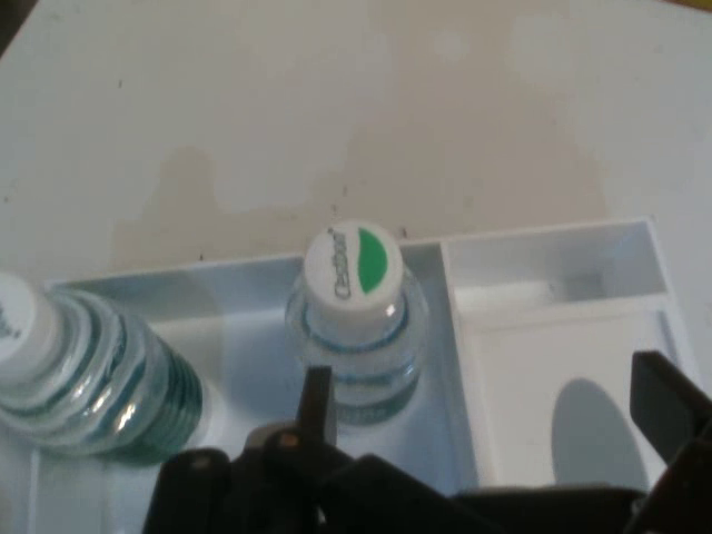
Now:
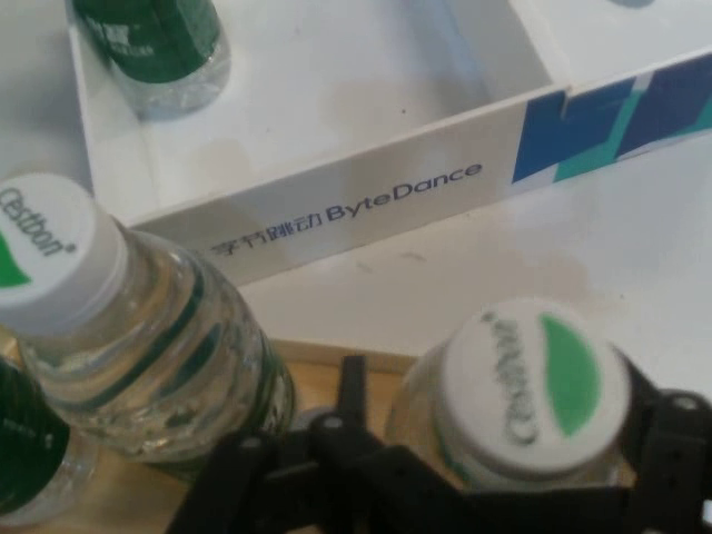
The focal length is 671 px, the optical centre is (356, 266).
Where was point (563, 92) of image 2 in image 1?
out of view
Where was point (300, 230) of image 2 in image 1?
out of view
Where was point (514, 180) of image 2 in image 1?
out of view
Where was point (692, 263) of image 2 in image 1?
out of view
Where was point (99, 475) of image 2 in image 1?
out of view
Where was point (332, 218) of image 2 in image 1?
out of view
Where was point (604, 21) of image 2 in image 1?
out of view
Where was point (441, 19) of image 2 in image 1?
[434, 417]
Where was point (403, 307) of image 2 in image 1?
out of view
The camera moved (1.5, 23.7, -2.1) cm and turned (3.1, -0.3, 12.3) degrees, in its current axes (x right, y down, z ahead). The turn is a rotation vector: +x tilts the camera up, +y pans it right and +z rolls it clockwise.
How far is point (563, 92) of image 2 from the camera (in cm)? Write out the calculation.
Same point in image 1: out of view, so can't triangulate
Depth ≈ 27.8 cm
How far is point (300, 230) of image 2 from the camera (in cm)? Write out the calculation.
Same point in image 1: out of view, so can't triangulate
Depth ≈ 31.0 cm
